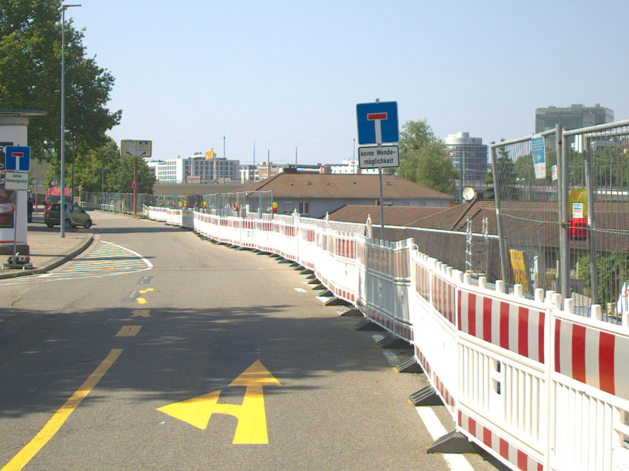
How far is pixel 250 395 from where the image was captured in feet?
39.9

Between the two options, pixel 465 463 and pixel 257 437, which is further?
pixel 257 437

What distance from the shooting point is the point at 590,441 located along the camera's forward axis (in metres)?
6.67

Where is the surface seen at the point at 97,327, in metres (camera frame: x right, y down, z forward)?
(-2.77, 1.16, 18.85)

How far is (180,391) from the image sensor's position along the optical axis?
40.8ft

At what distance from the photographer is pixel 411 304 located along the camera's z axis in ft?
49.9

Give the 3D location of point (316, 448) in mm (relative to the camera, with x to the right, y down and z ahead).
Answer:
(12, 1368, 9566)

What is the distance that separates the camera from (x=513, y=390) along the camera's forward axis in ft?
26.4

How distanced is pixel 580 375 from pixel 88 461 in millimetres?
3653

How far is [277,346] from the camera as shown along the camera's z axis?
636 inches

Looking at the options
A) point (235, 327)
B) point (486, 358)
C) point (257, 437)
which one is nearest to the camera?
point (486, 358)

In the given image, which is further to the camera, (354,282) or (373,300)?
(354,282)

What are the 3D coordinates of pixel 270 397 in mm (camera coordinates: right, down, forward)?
(-354, 1309, 11996)

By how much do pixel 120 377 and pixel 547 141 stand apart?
516cm

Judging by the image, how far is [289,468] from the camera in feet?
28.9

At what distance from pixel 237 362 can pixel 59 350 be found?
8.08 feet

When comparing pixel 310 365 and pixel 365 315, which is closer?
pixel 310 365

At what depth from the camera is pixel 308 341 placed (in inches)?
656

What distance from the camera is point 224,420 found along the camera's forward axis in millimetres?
10843

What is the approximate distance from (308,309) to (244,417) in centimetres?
1028

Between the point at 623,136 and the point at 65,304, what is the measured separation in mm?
15822

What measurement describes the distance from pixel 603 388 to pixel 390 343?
980cm

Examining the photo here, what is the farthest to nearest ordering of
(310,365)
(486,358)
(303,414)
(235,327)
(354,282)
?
(354,282)
(235,327)
(310,365)
(303,414)
(486,358)
